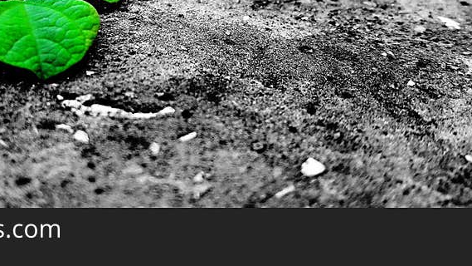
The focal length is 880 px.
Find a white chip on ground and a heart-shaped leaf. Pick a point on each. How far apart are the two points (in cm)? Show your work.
White chip on ground: at (109, 110), depth: about 22.2 cm
Heart-shaped leaf: at (35, 32), depth: about 22.4 cm
Offset in the image plane: about 2.7 cm
Depth offset = 22.4 - 22.2 = 0.2 cm
Straight-line distance = sqrt(offset in the image plane^2 + depth offset^2) = sqrt(2.7^2 + 0.2^2) = 2.7 cm
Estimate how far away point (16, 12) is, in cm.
22.8
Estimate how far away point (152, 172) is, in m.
0.208
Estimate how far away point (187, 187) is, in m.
0.206
